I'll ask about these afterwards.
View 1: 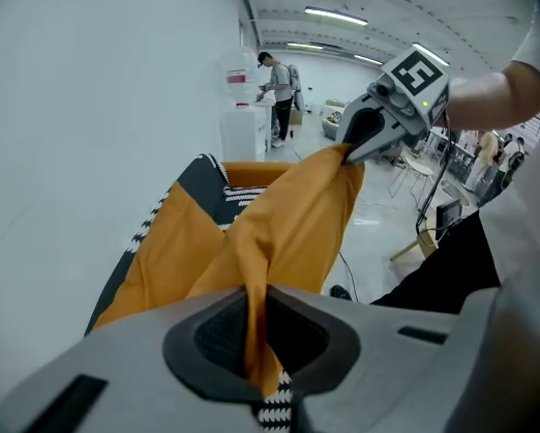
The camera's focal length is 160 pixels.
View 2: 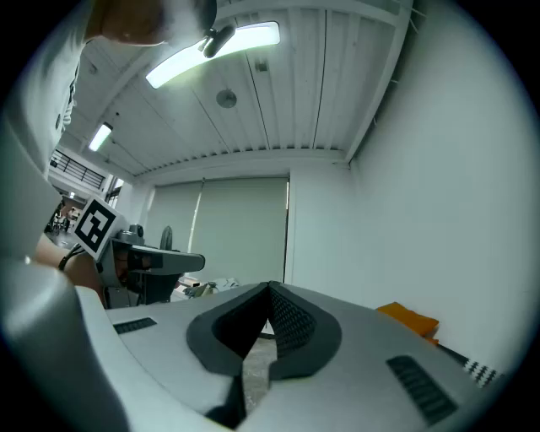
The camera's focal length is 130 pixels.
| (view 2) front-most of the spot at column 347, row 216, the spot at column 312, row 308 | the spot at column 312, row 308 |
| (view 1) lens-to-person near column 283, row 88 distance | 2080 mm |
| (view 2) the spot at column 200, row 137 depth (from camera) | 1856 mm |
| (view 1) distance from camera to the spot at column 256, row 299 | 96 mm |
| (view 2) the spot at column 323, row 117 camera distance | 1411 mm |
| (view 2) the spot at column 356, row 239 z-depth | 1603 mm |
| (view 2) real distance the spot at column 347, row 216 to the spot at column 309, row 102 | 1658 mm |
